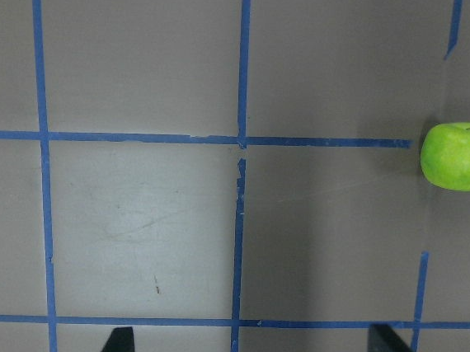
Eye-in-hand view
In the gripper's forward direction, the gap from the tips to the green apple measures 25.6cm.
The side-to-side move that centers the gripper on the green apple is 23.1cm to the right.
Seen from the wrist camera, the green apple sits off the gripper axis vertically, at 7.2cm up.
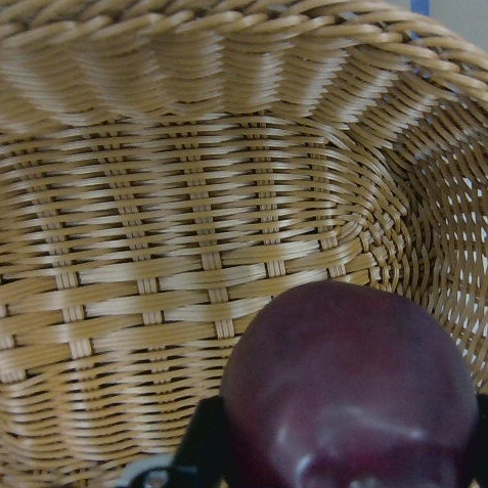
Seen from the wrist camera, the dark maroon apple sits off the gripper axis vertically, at 2.1cm up.
